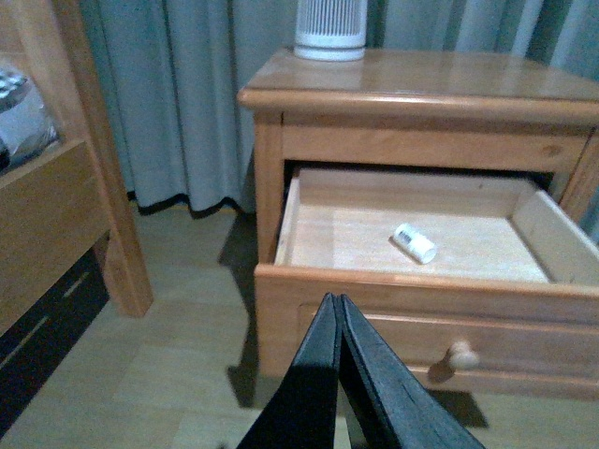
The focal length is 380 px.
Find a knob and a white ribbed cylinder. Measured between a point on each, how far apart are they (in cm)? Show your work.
Knob: at (462, 357), depth ≈ 31.3 cm
White ribbed cylinder: at (329, 25), depth ≈ 64.2 cm
Difference across the image ≈ 46.9 cm
Depth difference = 64.2 - 31.3 = 32.9 cm
Straight-line distance = √(difference across the image² + depth difference²) = √(46.9² + 32.9²) = 57.3 cm
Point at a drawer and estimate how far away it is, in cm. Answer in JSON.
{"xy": [431, 304], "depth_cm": 29.9}
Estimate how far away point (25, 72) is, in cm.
52.9
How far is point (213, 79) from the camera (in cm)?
95.0
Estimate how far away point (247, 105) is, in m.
0.46
